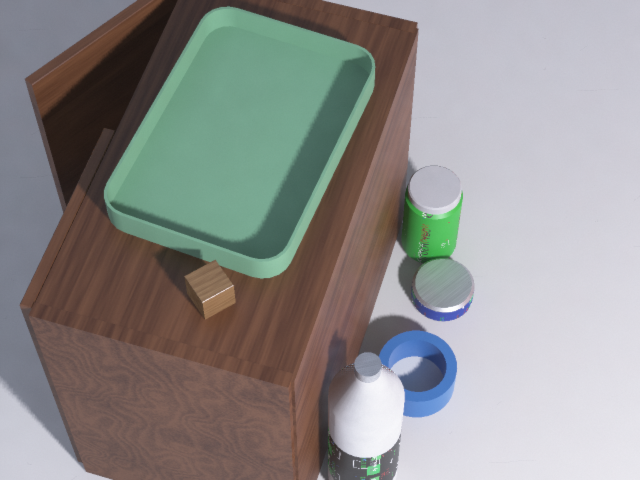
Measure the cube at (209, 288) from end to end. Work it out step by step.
Actual size ≈ 4.8 cm
Edge pixels: (199, 269), (221, 309)
Size in the image = √((221 − 199)² + (309 − 269)²) = 46 px
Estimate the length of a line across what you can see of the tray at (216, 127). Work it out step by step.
Actual size ≈ 22.0 cm
Edge pixels: (156, 98), (329, 181)
Size in the image = √((329 − 156)² + (181 − 98)²) = 192 px
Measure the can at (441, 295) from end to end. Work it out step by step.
Actual size ≈ 8.8 cm
Edge pixels: (439, 320), (446, 258)
Size in the image = √((446 − 439)² + (320 − 258)²) = 62 px
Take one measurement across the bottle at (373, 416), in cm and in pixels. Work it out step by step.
Actual size ≈ 8.5 cm
Edge pixels: (328, 416), (402, 416)
Size in the image = 402 − 328 = 74 px
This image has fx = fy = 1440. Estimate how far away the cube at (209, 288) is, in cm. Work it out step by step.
Depth = focal length × actual size / size in the image = 1440 × 4.8 / 46 = 150.3 cm
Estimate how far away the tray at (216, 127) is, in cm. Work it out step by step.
Depth = focal length × actual size / size in the image = 1440 × 22.0 / 192 = 165.0 cm
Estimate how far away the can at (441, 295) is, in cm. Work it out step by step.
Depth = focal length × actual size / size in the image = 1440 × 8.8 / 62 = 204.4 cm
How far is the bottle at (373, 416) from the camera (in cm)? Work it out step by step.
Depth = focal length × actual size / size in the image = 1440 × 8.5 / 74 = 165.4 cm
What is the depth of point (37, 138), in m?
2.133
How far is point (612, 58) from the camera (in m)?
2.207
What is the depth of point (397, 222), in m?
1.996
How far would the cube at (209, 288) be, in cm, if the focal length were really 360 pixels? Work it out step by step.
Depth = focal length × actual size / size in the image = 360 × 4.8 / 46 = 37.6 cm
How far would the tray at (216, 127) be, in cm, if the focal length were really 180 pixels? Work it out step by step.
Depth = focal length × actual size / size in the image = 180 × 22.0 / 192 = 20.6 cm
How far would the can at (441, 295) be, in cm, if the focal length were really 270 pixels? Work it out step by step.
Depth = focal length × actual size / size in the image = 270 × 8.8 / 62 = 38.3 cm
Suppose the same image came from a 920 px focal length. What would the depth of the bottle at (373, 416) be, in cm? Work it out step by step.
Depth = focal length × actual size / size in the image = 920 × 8.5 / 74 = 105.7 cm
